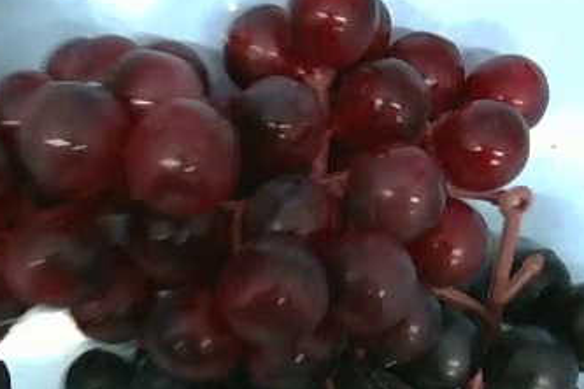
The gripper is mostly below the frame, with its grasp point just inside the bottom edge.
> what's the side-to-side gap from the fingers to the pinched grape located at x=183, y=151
Right: 0.4 cm.
